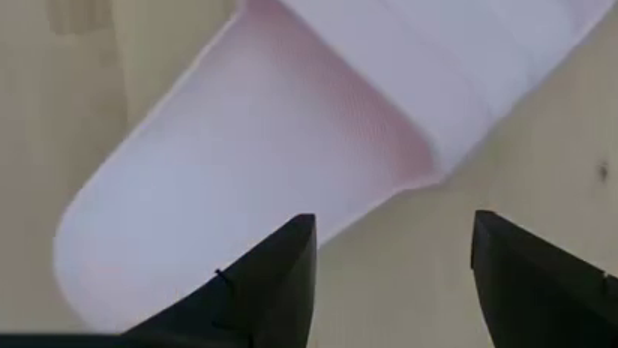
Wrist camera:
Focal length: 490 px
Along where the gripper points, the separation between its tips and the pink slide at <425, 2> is 0.069 m.
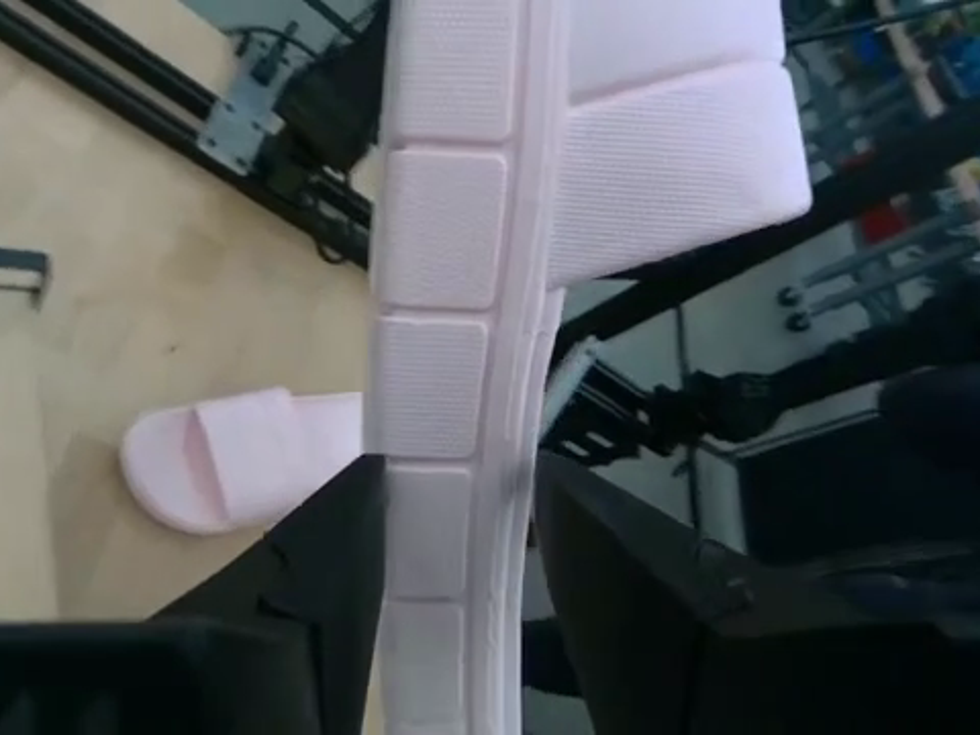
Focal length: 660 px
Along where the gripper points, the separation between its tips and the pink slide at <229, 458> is 0.321 m.
